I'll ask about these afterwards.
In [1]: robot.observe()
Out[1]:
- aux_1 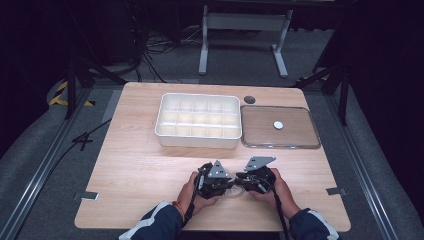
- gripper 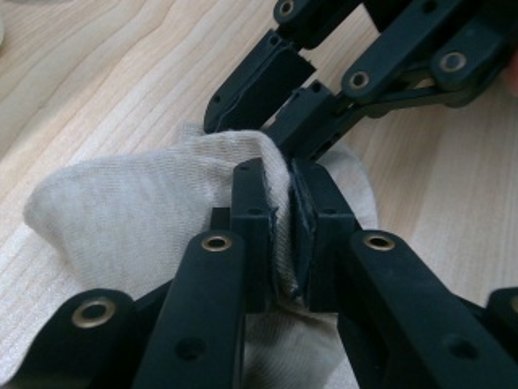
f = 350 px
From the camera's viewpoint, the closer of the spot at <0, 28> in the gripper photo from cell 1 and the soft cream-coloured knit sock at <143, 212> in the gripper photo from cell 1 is the soft cream-coloured knit sock at <143, 212> in the gripper photo from cell 1.
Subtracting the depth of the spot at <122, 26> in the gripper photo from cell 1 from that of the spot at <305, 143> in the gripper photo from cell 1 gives -6.6 cm.
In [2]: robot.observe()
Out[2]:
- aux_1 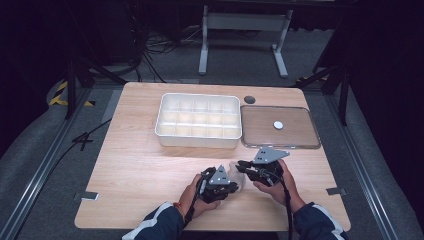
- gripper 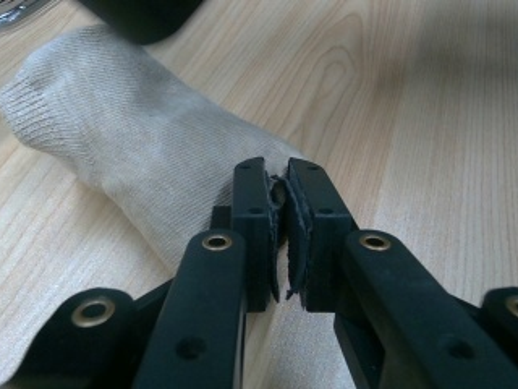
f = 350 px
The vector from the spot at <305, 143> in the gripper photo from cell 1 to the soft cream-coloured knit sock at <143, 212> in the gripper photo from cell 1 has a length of 5.1 cm.
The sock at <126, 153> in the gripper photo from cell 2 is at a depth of 9.3 cm.
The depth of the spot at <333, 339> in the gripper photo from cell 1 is 9.3 cm.
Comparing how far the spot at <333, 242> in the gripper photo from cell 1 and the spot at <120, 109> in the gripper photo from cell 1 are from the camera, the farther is the spot at <120, 109> in the gripper photo from cell 1.
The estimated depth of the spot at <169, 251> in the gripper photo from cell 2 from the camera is 9.3 cm.
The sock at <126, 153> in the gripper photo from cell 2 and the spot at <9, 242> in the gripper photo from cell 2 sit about 6.0 cm from each other.
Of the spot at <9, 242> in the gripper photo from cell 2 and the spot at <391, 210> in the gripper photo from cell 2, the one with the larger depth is the spot at <391, 210> in the gripper photo from cell 2.
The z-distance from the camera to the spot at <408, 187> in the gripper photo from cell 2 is 14.3 cm.
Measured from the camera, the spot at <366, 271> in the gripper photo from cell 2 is 6.2 cm away.
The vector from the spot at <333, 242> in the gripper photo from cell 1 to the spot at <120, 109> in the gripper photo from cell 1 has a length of 11.1 cm.
